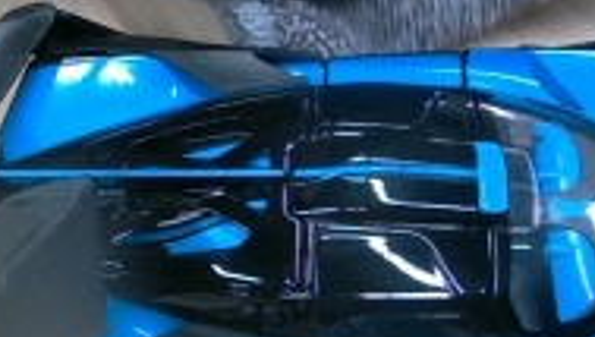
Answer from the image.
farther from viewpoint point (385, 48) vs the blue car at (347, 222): point (385, 48)
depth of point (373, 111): 0.106 metres
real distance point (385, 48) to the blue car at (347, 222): 0.066 metres
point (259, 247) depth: 0.098 metres
